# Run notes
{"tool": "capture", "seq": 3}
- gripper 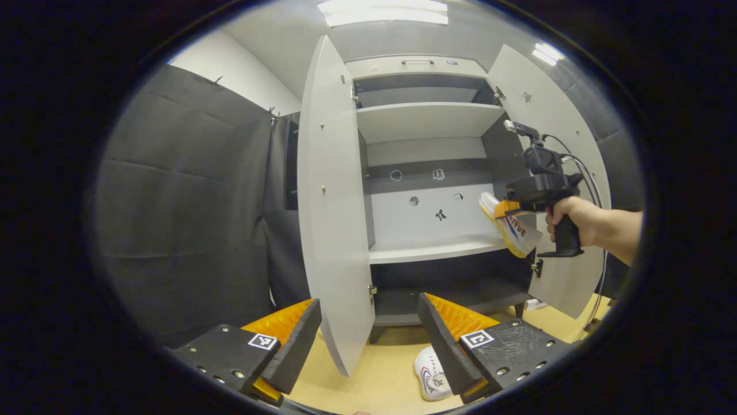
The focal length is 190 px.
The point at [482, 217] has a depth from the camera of 64 cm.
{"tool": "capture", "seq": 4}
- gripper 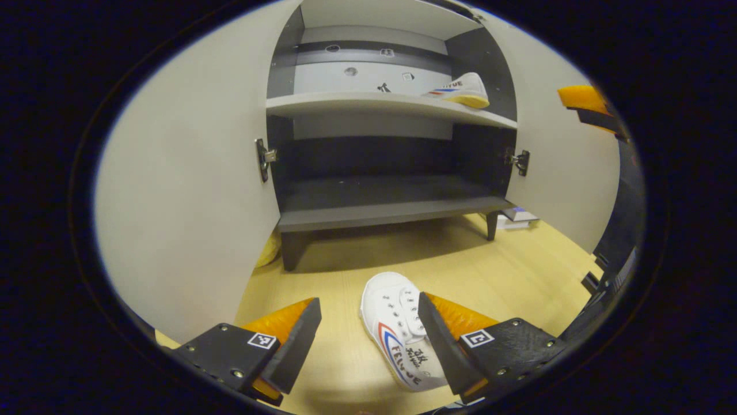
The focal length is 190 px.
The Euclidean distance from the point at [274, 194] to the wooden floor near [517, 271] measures 52 cm.
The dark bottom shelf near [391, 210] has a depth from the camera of 30 cm.
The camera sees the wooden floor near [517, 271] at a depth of 29 cm.
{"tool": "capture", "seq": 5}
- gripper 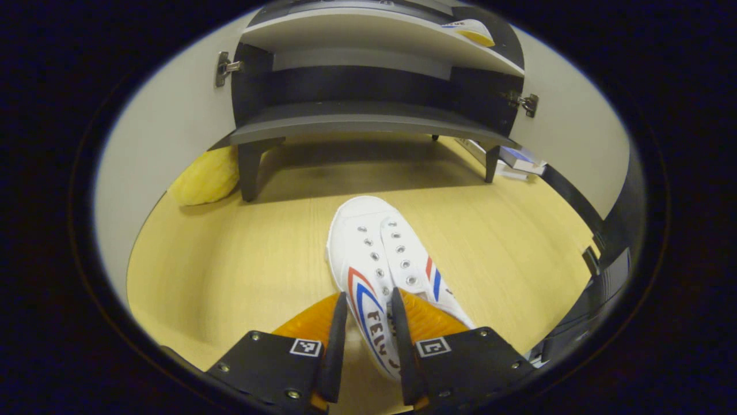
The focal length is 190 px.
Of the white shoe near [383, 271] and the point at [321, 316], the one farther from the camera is the white shoe near [383, 271].
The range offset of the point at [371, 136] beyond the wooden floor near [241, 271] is 30 cm.
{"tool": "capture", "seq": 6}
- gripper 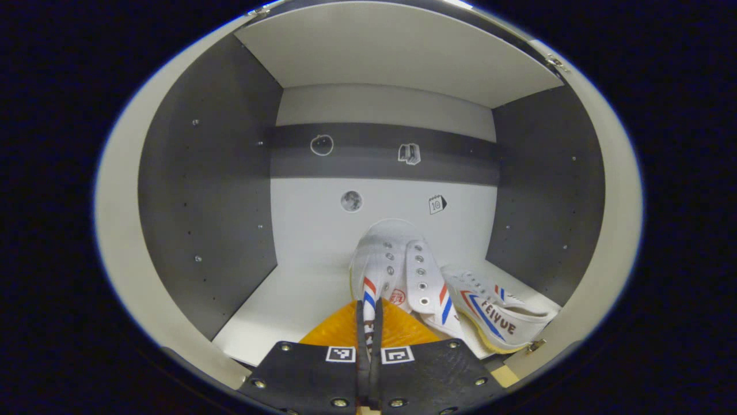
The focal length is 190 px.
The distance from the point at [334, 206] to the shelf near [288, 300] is 22 cm.
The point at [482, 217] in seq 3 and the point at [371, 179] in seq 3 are 49 cm apart.
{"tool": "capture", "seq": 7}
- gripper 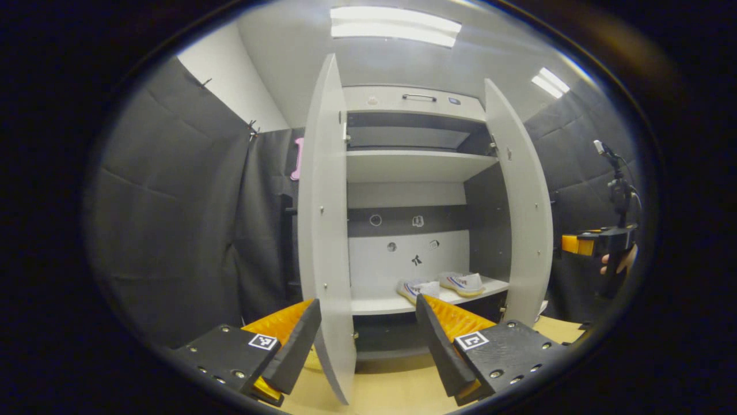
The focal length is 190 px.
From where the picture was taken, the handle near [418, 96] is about 55 cm away.
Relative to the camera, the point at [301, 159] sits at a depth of 18 cm.
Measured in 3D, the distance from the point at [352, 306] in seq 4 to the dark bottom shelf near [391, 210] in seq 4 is 19 cm.
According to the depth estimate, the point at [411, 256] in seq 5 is 17 cm from the camera.
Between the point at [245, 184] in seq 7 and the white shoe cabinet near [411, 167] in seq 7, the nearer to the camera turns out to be the white shoe cabinet near [411, 167] in seq 7.
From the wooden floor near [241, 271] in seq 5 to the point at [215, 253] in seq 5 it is 6 cm.
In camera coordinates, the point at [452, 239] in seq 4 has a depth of 42 cm.
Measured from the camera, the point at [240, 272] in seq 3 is 77 cm away.
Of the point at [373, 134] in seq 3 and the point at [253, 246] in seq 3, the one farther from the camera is the point at [253, 246] in seq 3.
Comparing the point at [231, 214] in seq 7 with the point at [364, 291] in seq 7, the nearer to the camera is the point at [364, 291] in seq 7.
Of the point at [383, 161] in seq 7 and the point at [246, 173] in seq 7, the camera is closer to the point at [383, 161] in seq 7.
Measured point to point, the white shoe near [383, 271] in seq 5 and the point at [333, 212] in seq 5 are 13 cm apart.
